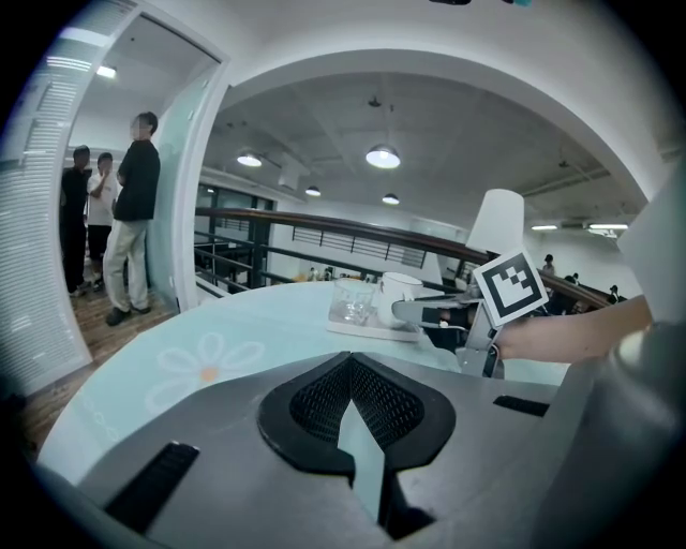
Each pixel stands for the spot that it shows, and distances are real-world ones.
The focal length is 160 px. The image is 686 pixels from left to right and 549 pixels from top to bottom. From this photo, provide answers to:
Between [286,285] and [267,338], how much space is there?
223 millimetres

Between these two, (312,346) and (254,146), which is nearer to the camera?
(312,346)

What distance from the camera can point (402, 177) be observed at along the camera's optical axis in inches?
183.16

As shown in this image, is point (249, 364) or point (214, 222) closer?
point (249, 364)

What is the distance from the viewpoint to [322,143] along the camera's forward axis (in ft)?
11.27

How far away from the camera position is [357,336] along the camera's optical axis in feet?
0.89

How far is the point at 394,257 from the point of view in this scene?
580.3 centimetres

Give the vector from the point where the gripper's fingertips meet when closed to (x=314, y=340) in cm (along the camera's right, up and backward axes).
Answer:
(-5.9, -4.9, -13.0)

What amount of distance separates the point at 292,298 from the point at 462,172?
5.32 meters

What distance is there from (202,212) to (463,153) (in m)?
4.77

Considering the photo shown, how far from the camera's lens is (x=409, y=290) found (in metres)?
0.26

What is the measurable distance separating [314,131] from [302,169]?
1153 mm

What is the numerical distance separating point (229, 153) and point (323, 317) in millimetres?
4789

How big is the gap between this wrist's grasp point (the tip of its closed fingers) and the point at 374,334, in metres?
0.17

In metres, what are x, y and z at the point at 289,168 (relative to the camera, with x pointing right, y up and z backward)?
(-1.416, 2.622, -3.488)

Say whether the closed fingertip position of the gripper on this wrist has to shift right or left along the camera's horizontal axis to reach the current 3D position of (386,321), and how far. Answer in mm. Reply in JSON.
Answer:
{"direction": "right", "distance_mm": 64}

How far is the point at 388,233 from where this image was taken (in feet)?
2.43

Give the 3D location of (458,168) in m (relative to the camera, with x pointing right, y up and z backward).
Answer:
(2.951, 2.819, -3.374)

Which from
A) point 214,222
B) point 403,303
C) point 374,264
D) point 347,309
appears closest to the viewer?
point 403,303

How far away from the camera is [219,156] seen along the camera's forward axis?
2.68 metres

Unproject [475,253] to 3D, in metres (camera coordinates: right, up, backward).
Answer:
(0.591, 0.097, -0.634)

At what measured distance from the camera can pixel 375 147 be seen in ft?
6.24

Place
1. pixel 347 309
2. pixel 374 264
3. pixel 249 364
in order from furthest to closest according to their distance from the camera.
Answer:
pixel 374 264 → pixel 347 309 → pixel 249 364

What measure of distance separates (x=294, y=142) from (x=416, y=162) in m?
3.27

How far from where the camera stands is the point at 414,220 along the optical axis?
222.85 inches

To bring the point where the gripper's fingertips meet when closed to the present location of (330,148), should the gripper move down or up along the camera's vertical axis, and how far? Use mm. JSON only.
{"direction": "up", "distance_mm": 3418}

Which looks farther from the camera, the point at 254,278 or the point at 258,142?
the point at 258,142
